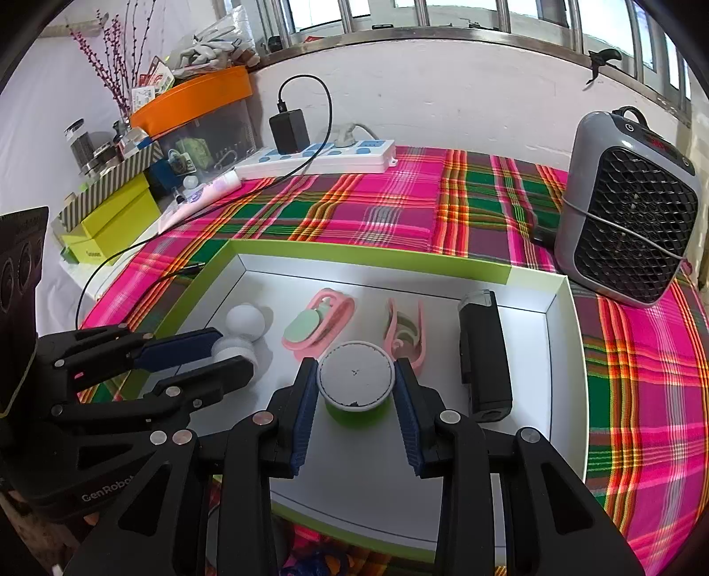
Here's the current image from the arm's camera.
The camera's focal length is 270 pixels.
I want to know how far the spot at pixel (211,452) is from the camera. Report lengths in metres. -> 0.065 m.
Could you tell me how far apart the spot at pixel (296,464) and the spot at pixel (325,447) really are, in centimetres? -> 5.8 cm.
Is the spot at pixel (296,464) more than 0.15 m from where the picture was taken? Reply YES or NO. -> NO.
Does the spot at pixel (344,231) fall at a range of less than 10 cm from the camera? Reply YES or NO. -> NO.
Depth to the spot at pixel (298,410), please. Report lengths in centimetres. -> 8.3 cm.
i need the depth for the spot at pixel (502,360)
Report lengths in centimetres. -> 10.8 cm.
